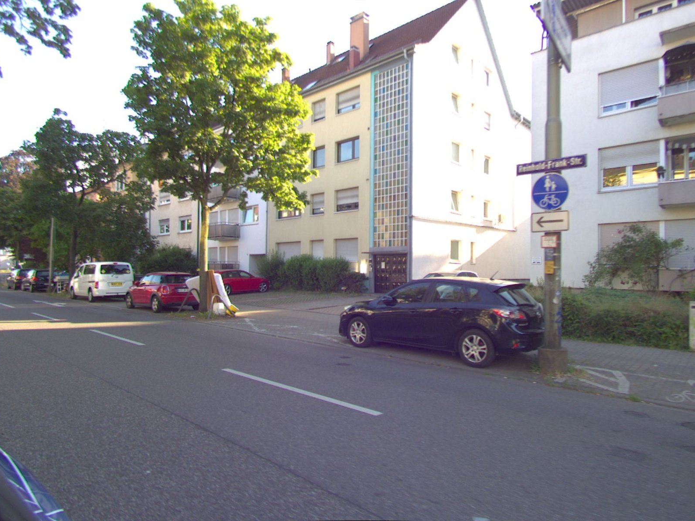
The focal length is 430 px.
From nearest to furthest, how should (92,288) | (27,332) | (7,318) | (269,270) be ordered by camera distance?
(27,332), (7,318), (92,288), (269,270)

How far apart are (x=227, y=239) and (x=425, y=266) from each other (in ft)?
53.6

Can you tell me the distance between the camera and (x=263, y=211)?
29942 millimetres

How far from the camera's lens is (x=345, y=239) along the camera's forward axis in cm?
2431

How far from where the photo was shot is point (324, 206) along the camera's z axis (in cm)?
2559

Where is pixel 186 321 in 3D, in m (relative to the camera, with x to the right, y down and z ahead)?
(-4.96, 1.84, 13.55)

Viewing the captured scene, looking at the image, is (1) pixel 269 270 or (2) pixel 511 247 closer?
(1) pixel 269 270

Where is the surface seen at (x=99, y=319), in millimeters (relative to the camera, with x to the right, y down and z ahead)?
(-7453, 1727, 13317)

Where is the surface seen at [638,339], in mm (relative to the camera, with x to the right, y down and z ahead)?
(6197, 1646, 9026)

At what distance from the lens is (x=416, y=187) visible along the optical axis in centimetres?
2144

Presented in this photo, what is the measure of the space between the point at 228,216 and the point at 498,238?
64.4ft

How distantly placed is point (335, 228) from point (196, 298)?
10.7 meters

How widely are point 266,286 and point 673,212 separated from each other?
20.1 meters

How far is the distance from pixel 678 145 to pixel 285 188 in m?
13.8

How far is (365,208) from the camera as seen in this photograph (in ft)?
76.1

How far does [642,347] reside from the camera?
8.56 metres

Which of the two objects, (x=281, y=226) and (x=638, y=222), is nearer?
(x=638, y=222)

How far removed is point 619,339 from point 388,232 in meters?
13.9

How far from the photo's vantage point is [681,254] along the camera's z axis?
14.3 metres

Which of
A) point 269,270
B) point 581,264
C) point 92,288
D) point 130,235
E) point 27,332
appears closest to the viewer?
point 27,332

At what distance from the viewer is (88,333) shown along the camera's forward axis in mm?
10003

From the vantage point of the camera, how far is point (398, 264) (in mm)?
21756

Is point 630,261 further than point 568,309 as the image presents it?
Yes
